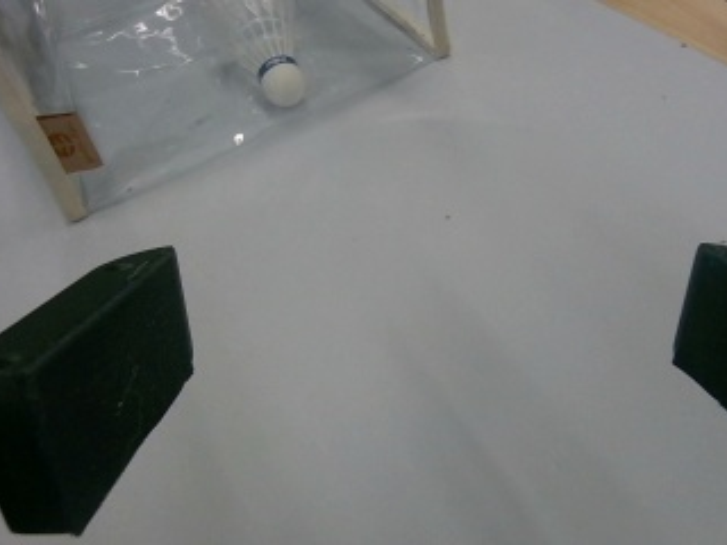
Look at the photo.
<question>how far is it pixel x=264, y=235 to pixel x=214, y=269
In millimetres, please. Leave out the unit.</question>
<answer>30</answer>
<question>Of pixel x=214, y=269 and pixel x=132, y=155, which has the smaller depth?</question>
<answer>pixel x=214, y=269</answer>
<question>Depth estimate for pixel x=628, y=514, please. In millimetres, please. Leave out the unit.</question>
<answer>164</answer>
